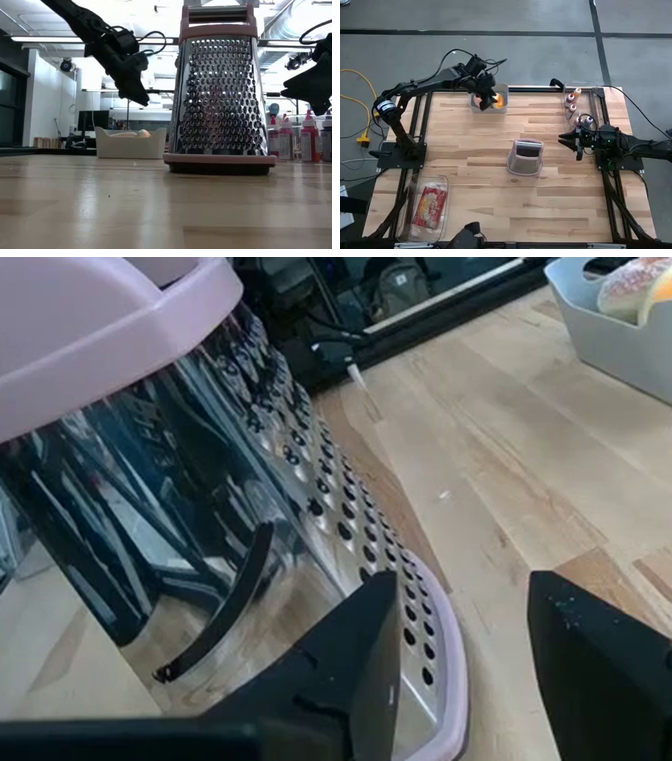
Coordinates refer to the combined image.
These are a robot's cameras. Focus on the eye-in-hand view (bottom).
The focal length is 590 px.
Question: I want the one farther from the camera, the surface at x=169, y=379 or the donuts at pixel x=665, y=275.
(a) the surface at x=169, y=379 (b) the donuts at pixel x=665, y=275
Answer: (b) the donuts at pixel x=665, y=275

Question: Okay, how far behind the surface at x=183, y=366 does the surface at x=207, y=620 sit?
(a) 4.6 cm (b) 1.8 cm (c) 2.9 cm
Answer: (c) 2.9 cm

Question: How far does the surface at x=167, y=417 lie from the point of view of this shot?
(a) 17.5 cm (b) 28.6 cm
Answer: (a) 17.5 cm

Question: Let me know the depth of the surface at x=653, y=279.
(a) 37.5 cm (b) 25.3 cm
Answer: (a) 37.5 cm

Question: Given the surface at x=281, y=437 and the surface at x=386, y=392, return the one closer to the camera.
(a) the surface at x=386, y=392 (b) the surface at x=281, y=437
Answer: (b) the surface at x=281, y=437

Question: Next, the distance between the donuts at pixel x=665, y=275 and the surface at x=169, y=379.
(a) 16.4 cm (b) 34.2 cm (c) 3.8 cm (d) 7.9 cm
Answer: (b) 34.2 cm

